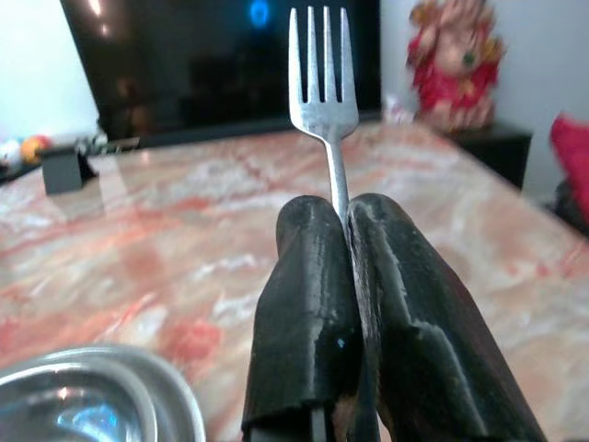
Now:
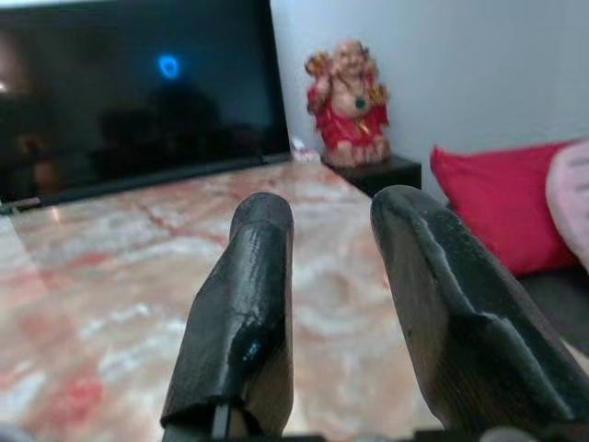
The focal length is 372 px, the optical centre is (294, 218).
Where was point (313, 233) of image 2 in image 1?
[422, 202]
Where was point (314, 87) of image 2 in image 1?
[417, 39]
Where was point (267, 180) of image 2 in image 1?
[365, 139]
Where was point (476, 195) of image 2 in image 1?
out of view
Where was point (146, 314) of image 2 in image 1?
[254, 265]
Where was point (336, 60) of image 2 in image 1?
[447, 8]
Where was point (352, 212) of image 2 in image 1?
[464, 182]
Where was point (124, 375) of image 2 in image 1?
[239, 322]
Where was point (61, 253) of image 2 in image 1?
[167, 195]
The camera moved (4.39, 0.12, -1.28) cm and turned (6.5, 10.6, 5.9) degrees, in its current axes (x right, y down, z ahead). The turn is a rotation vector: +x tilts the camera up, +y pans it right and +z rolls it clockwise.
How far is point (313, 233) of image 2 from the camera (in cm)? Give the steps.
Same point in image 1: (422, 202)
Lens distortion: small
Without the rotation = (422, 202) rotated by (-6.5, -10.6, -5.9) degrees = (349, 235)
Shift in x = 349 - 313 = 36 px
Pixels from centre = 349 - 294 = 55 px
Depth = (focal length × move right - pixels from centre × move ahead) / shift = (372 × 4.39 - 55 × (-1.28)) / 36 = (1633.08 - (-70.4)) / 36 = 1703.48 / 36 = 47.3 cm
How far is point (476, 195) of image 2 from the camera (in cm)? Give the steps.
Same point in image 1: out of view, so can't triangulate
Depth by eye ≈ 85.6 cm
